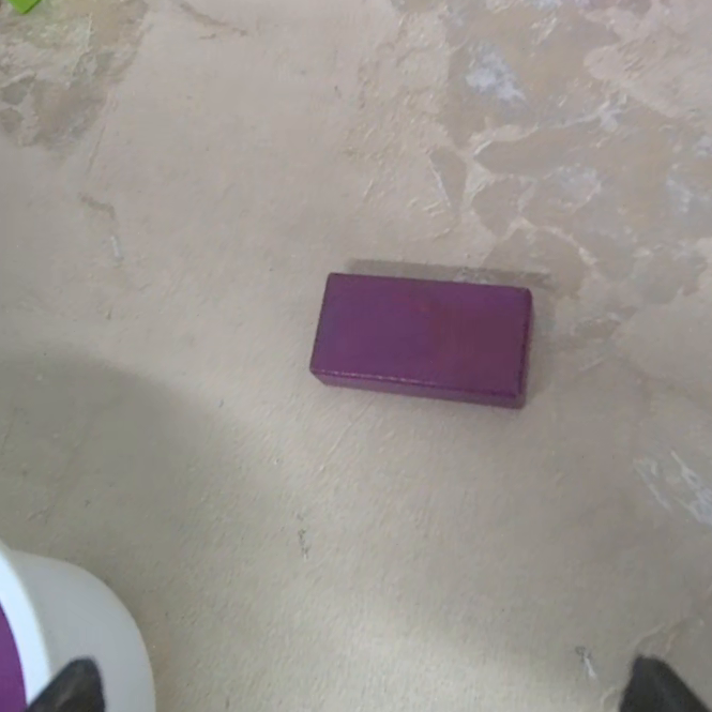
object length the purple brick near column 423, row 338 - 59 mm
width of the purple brick near column 423, row 338 - 30 mm
the purple brick near column 423, row 338 camera range - 199 mm
